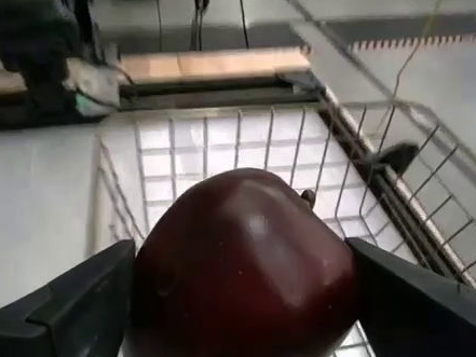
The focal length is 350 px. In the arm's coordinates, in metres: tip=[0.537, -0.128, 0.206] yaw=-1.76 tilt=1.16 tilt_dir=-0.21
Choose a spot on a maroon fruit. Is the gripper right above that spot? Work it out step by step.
Maroon fruit: pixel (241, 274)
Going straight down, the gripper lands at: (240, 255)
Error right in the image ≈ -0.003 m
Error up in the image ≈ -0.018 m
Image right, in the arm's axes = (cos(yaw), sin(yaw)) = (cos(-1.76), sin(-1.76)) = (-0.188, -0.982)
Image up, in the arm's axes = (-sin(yaw), cos(yaw)) = (0.982, -0.188)
Move = error right × image right + error up × image up = -0.003 × (-0.188, -0.982) + (-0.018) × (0.982, -0.188) = (-0.017, 0.006) m
New position = tip + move = (0.537, -0.128) + (-0.017, 0.006) = (0.520, -0.122) m
Length of the move = √((-0.017)² + 0.006²) = 0.018 m
Lined up (within 0.02 m)? 0.018 < 0.02, so yes
